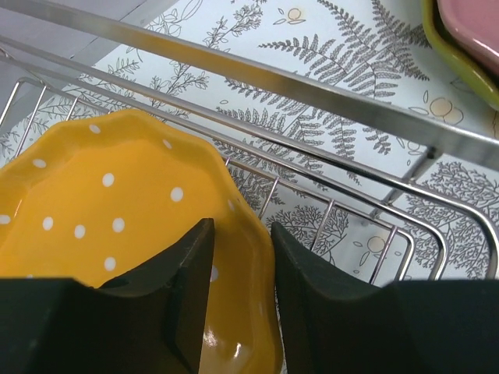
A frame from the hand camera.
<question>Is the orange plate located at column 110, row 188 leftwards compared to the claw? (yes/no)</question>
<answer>yes</answer>
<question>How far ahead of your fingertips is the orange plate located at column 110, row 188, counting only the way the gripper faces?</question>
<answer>22mm</answer>
